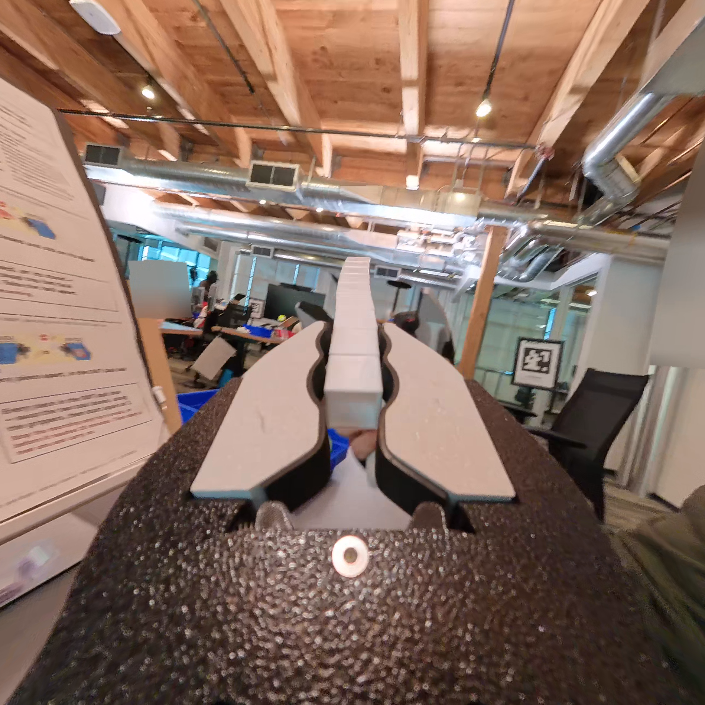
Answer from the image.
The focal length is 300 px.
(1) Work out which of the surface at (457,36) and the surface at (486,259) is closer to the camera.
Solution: The surface at (457,36) sits closer.
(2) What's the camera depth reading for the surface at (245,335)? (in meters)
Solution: The depth is 3.30 m.
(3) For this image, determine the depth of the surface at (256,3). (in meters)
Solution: I'd say 2.27 m.
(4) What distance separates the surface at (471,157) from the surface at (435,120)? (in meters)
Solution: It's about 0.72 m.
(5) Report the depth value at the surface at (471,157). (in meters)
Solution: Close to 3.69 m.
